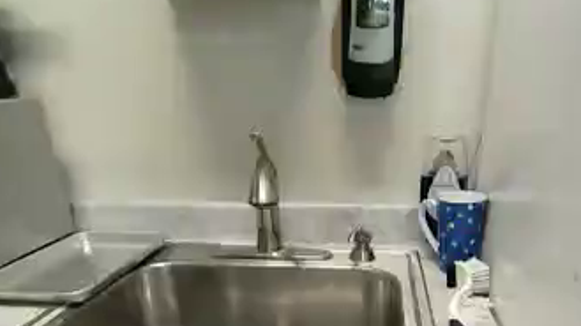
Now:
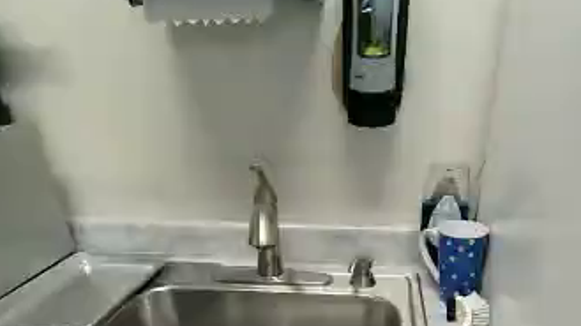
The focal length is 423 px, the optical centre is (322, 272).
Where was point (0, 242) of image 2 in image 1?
[1, 212]
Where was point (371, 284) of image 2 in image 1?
[371, 259]
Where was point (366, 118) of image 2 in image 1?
[365, 90]
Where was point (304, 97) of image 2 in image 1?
[304, 74]
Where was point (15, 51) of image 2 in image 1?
[23, 34]
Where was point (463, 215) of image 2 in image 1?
[462, 186]
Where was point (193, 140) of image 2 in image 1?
[195, 118]
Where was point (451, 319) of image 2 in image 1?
[451, 286]
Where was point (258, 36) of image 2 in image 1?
[259, 10]
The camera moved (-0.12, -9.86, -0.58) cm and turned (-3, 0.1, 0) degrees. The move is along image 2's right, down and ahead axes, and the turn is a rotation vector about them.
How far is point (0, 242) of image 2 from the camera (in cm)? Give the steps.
In image 1: (1, 212)
Lens distortion: small
Without the rotation = (1, 212) rotated by (3, -0.1, 0) degrees = (-3, 189)
Parallax in y = 189 - 242 = -53 px
Pixels from centre = 189 - 272 = -83 px
Depth = (focal length * move down - pixels from centre * move ahead) / parallax = (423 * (-9.86) - (-83) * (-0.58)) / (-53) = (-4170.78 - 48.14) / (-53) = -4218.92 / (-53) = 79.6 cm
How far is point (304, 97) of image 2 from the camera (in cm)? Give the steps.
In image 1: (304, 74)
Lens distortion: small
Without the rotation = (304, 74) rotated by (3, -0.1, 0) degrees = (303, 46)
Parallax in y = 46 - 97 = -51 px
Pixels from centre = 46 - 272 = -226 px
Depth = (focal length * move down - pixels from centre * move ahead) / parallax = (423 * (-9.86) - (-226) * (-0.58)) / (-51) = (-4170.78 - 131.08) / (-51) = -4301.86 / (-51) = 84.4 cm
